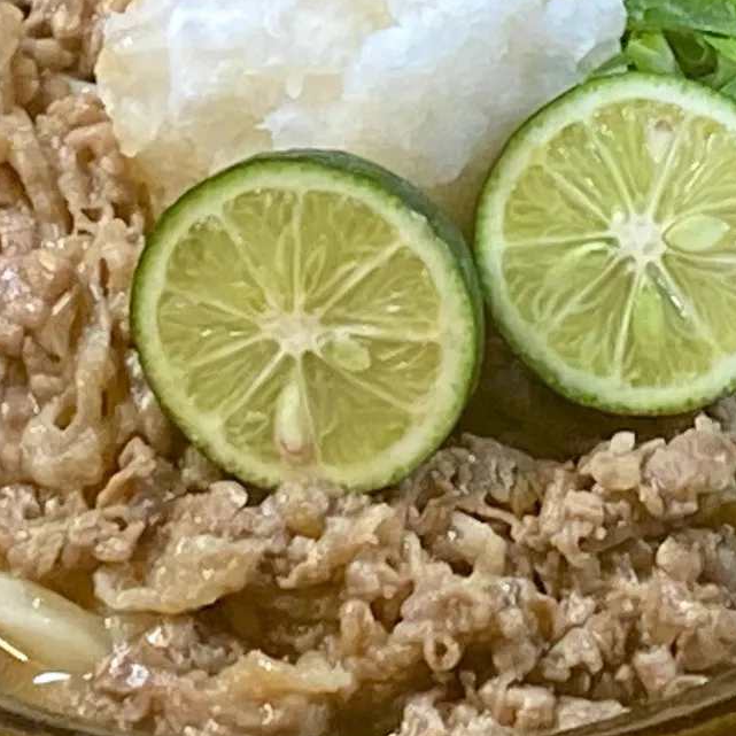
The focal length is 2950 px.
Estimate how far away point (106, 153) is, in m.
0.334
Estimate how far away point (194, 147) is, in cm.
33.4
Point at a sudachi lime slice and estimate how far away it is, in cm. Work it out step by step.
Location: (308, 319)
Edge pixels: (149, 240), (464, 399)
Span in pixels = √((464 − 149)² + (399 − 240)²) = 353 px
Physical span ≈ 3.7 cm
Distance = focal length × physical span / span in pixels = 2950 × 3.7 / 353 = 30.9 cm
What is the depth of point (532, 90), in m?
0.343
